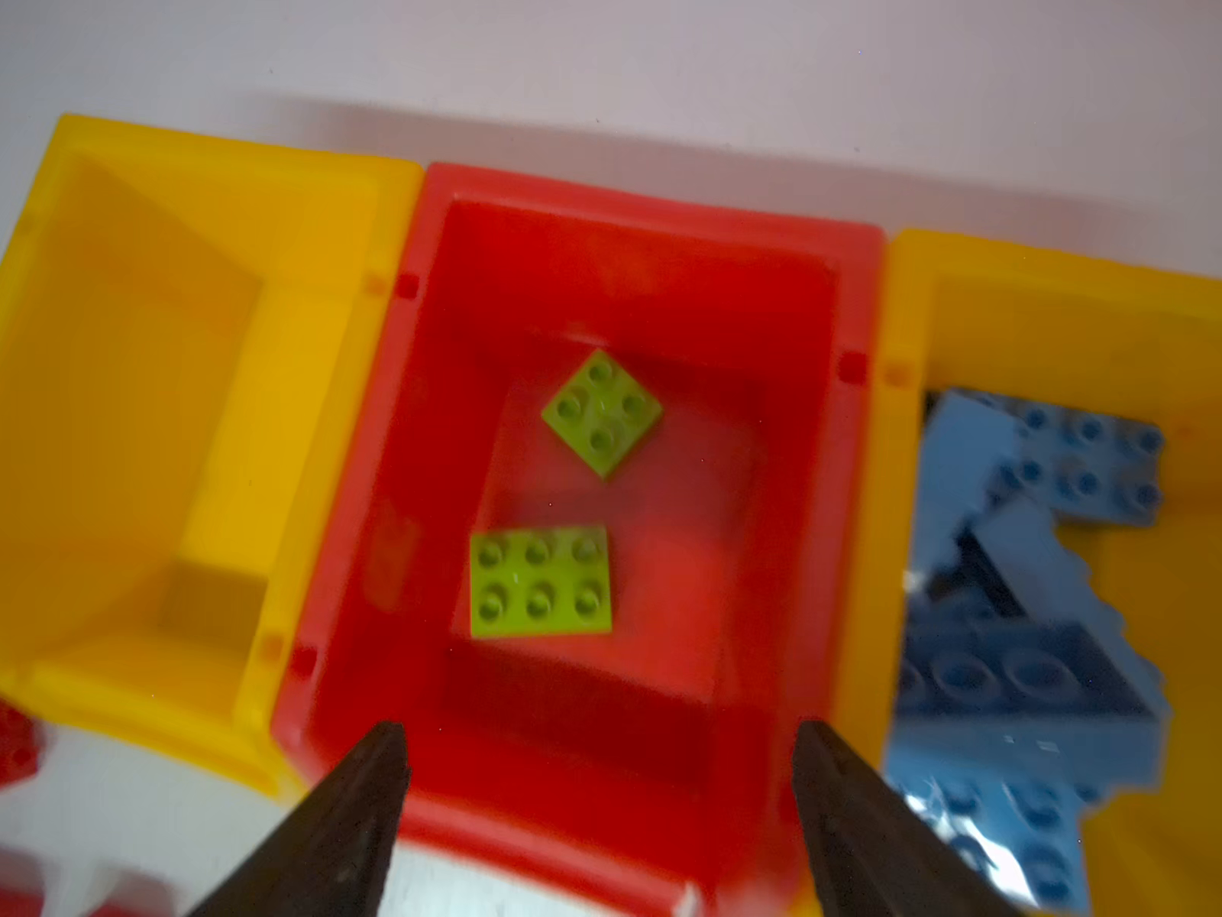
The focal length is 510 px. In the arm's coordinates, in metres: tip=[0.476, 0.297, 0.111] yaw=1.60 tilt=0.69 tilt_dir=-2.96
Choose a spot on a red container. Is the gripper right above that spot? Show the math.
Red container: at (603, 753)
Going straight down, the gripper lands at: (621, 661)
Gap right in the picture ≈ -0.007 m
Gap up in the picture ≈ -0.029 m
Picture right, in the arm's axes = (cos(yaw), sin(yaw)) = (cos(1.60), sin(1.60)) = (-0.029, 1.000)
Picture up, in the arm's axes = (-sin(yaw), cos(yaw)) = (-1.000, -0.029)
Move = gap right × picture right + gap up × picture up = -0.007 × (-0.029, 1.000) + (-0.029) × (-1.000, -0.029) = (0.029, -0.006) m
Goal = tip + move = (0.476, 0.297) + (0.029, -0.006) = (0.505, 0.291) m
Distance to move = √(0.029² + (-0.006)²) = 0.030 m
Lined up (within 0.02 m)? 0.030 ≥ 0.02, so no
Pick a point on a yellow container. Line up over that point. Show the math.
Yellow container: at (105, 542)
Going straight down, the gripper lands at: (621, 661)
Gap right in the picture ≈ -0.188 m
Gap up in the picture ≈ 0.040 m
Picture right, in the arm's axes = (cos(yaw), sin(yaw)) = (cos(1.60), sin(1.60)) = (-0.029, 1.000)
Picture up, in the arm's axes = (-sin(yaw), cos(yaw)) = (-1.000, -0.029)
Move = gap right × picture right + gap up × picture up = -0.188 × (-0.029, 1.000) + 0.040 × (-1.000, -0.029) = (-0.035, -0.189) m
Goal = tip + move = (0.476, 0.297) + (-0.035, -0.189) = (0.441, 0.108) m
Distance to move = √((-0.035)² + (-0.189)²) = 0.192 m
Lined up before the move (within 0.02 m)? 0.192 ≥ 0.02, so no
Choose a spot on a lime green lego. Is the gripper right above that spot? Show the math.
Lime green lego: at (603, 412)
Going straight down, the gripper lands at: (621, 661)
Gap right in the picture ≈ -0.005 m
Gap up in the picture ≈ 0.081 m
Picture right, in the arm's axes = (cos(yaw), sin(yaw)) = (cos(1.60), sin(1.60)) = (-0.029, 1.000)
Picture up, in the arm's axes = (-sin(yaw), cos(yaw)) = (-1.000, -0.029)
Move = gap right × picture right + gap up × picture up = -0.005 × (-0.029, 1.000) + 0.081 × (-1.000, -0.029) = (-0.081, -0.007) m
Goal = tip + move = (0.476, 0.297) + (-0.081, -0.007) = (0.395, 0.290) m
Distance to move = √((-0.081)² + (-0.007)²) = 0.081 m
Lined up (within 0.02 m)? 0.081 ≥ 0.02, so no
